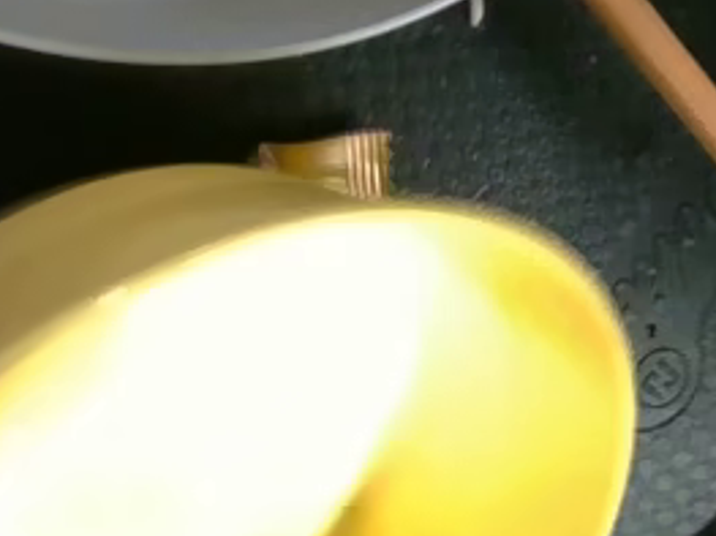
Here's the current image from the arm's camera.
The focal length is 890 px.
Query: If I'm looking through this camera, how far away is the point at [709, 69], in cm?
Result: 17.3 cm, roughly.
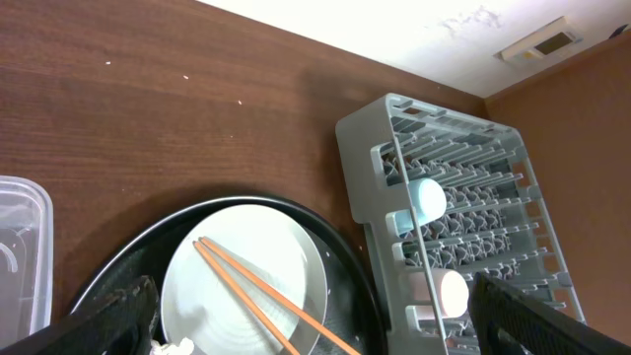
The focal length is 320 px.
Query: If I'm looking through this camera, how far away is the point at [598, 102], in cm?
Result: 73.4 cm, roughly.
